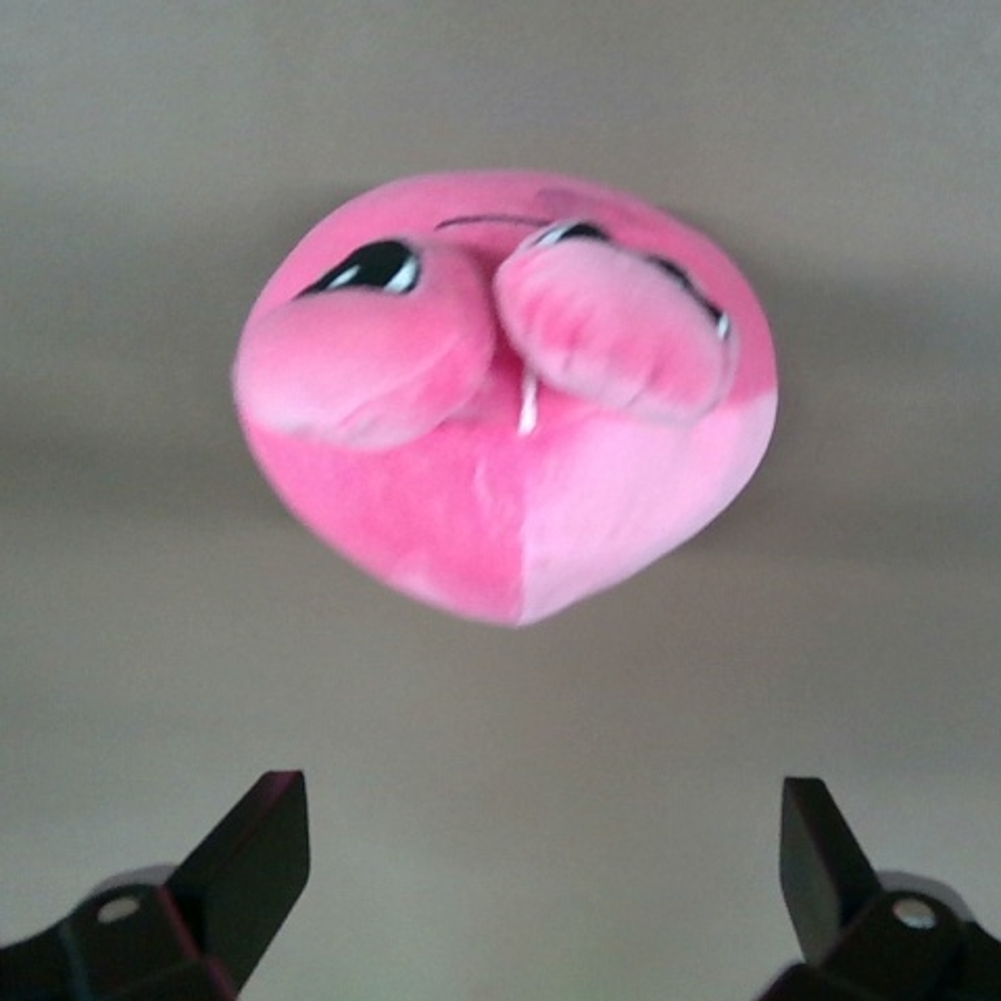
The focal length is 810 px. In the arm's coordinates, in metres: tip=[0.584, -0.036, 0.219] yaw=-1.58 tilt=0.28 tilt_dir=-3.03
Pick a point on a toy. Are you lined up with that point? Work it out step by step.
Toy: pixel (507, 386)
Where the gripper would land: (556, 587)
Error right in the image ≈ -0.011 m
Error up in the image ≈ 0.067 m
Image right, in the arm's axes = (cos(yaw), sin(yaw)) = (cos(-1.58), sin(-1.58)) = (-0.009, -1.000)
Image up, in the arm's axes = (-sin(yaw), cos(yaw)) = (1.000, -0.009)
Move = error right * image right + error up * image up = -0.011 * (-0.009, -1.000) + 0.067 * (1.000, -0.009) = (0.067, 0.010) m
Target = tip + move = (0.584, -0.036) + (0.067, 0.010) = (0.651, -0.026) m
Distance to move = sqrt(0.067^2 + 0.010^2) = 0.068 m
Lined up (within 0.02 m)? 0.068 >= 0.02, so no
